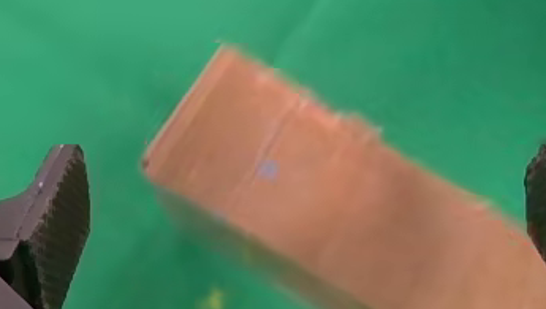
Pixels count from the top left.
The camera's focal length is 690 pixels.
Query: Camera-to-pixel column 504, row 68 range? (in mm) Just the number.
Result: 495
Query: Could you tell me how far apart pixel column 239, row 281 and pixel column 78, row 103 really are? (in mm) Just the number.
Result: 157
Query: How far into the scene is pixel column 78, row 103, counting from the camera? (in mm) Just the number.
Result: 453
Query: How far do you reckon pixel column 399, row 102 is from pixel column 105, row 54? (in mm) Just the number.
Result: 205
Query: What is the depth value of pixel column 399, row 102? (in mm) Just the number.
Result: 482
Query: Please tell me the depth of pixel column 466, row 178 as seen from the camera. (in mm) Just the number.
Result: 474
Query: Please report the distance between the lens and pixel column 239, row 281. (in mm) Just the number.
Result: 443
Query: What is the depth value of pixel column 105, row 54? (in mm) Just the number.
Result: 460
